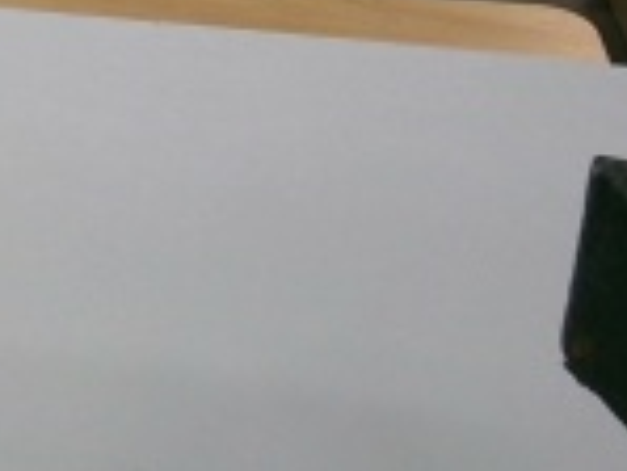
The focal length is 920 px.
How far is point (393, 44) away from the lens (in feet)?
1.256

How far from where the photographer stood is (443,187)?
1.006 ft

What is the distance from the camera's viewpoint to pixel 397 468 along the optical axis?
22.0 centimetres

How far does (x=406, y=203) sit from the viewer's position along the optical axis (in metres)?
0.298

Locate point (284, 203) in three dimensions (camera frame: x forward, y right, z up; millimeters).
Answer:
(292, -10, 10)

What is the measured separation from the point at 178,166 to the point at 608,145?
147mm

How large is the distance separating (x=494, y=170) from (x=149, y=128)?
11.7 cm

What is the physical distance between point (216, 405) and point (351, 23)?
255 millimetres

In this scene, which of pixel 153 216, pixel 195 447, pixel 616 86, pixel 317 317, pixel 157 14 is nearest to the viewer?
pixel 195 447

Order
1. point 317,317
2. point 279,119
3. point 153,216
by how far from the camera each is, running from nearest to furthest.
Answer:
point 317,317 < point 153,216 < point 279,119

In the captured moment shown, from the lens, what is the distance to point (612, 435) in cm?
23.6

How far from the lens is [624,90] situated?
0.367 m

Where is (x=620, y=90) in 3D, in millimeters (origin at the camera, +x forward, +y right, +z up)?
(366, 113, 56)

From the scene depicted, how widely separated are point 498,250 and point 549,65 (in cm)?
12.3

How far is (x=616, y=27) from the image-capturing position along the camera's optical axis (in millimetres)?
1788

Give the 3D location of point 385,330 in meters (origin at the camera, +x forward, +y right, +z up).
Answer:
(0.254, 0.018, -0.025)

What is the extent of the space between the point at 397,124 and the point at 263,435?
0.148 metres

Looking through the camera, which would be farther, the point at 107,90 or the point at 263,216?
the point at 107,90

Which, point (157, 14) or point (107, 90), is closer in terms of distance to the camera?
point (107, 90)

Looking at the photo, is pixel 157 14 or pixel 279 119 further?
pixel 157 14

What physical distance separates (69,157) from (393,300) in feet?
0.387

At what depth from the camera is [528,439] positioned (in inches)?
9.11

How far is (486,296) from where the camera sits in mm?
268
